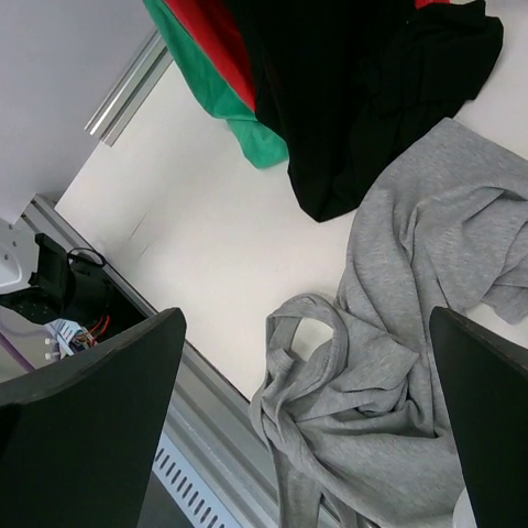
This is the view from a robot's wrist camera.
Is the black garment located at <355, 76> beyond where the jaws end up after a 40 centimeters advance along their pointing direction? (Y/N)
N

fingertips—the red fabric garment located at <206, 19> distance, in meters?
0.365 meters

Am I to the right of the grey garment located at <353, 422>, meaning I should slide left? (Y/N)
N

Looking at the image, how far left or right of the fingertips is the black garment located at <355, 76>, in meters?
Right: 0.048 meters

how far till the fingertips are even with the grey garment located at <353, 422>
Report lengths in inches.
1.9 inches

